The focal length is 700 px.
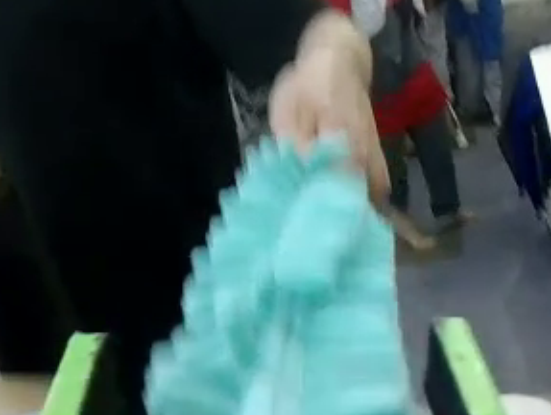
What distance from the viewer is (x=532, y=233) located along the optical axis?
237.5 centimetres

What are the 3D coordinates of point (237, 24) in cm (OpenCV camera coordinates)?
(-3.3, -16.0, 58.8)

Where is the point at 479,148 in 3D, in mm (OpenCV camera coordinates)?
(959, -265, 3149)

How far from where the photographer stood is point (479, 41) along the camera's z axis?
3.170m

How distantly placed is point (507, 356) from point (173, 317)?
1397 millimetres

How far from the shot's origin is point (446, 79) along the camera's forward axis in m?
3.084

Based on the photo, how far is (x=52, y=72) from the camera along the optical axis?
0.611 metres

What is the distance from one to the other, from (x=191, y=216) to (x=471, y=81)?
9.548ft

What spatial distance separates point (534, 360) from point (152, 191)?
1.483 meters

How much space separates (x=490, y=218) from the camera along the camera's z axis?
2.558 m

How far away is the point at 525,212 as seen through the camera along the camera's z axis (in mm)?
2505

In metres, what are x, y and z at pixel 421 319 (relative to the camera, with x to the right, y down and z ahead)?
(0.456, 0.354, 2.115)

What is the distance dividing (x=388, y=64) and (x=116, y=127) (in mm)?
1796

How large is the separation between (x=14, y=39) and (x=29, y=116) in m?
0.075

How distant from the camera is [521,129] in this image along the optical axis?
2312 millimetres

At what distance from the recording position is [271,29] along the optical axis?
575 millimetres

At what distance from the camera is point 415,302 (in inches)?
86.68
